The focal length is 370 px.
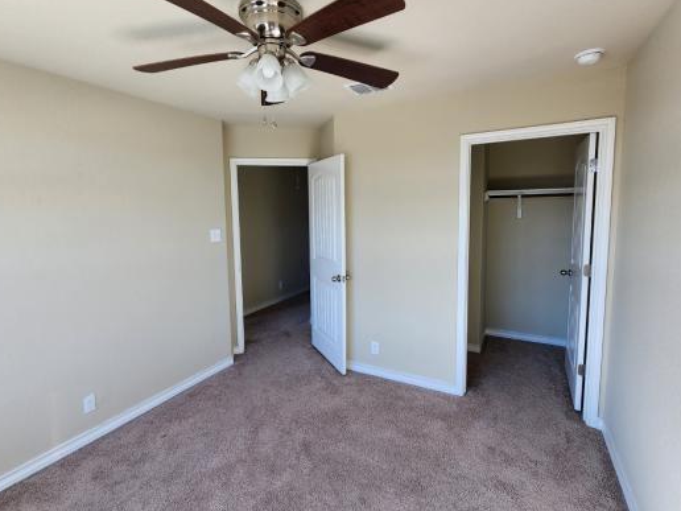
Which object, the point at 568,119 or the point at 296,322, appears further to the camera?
the point at 296,322

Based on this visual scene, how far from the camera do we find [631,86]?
218 centimetres

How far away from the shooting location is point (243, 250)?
16.5 ft

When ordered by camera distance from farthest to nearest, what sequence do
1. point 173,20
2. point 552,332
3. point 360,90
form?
point 552,332
point 360,90
point 173,20

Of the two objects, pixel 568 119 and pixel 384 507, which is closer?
pixel 384 507

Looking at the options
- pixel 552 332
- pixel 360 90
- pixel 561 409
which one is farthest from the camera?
pixel 552 332

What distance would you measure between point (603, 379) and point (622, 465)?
58cm

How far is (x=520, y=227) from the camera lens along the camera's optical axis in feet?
13.2

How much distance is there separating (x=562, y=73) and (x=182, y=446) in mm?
3382

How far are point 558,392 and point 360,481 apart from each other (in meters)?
1.86

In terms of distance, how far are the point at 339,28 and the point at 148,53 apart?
3.97ft

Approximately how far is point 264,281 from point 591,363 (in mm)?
3996

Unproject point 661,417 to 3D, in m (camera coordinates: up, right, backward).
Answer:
(-0.66, 1.31, -1.63)

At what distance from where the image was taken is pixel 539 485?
2143mm

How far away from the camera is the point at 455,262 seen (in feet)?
9.52

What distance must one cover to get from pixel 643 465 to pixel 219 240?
315 centimetres

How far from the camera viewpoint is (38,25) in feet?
4.93

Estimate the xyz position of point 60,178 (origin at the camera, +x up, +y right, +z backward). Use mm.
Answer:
(466, -1707, -2130)

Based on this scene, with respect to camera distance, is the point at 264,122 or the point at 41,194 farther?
the point at 264,122

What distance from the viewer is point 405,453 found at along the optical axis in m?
2.40

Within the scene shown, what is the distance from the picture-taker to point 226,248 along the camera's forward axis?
3506 millimetres

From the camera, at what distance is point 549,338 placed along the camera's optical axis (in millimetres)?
4094

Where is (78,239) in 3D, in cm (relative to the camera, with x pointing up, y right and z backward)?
(10, -167, -226)
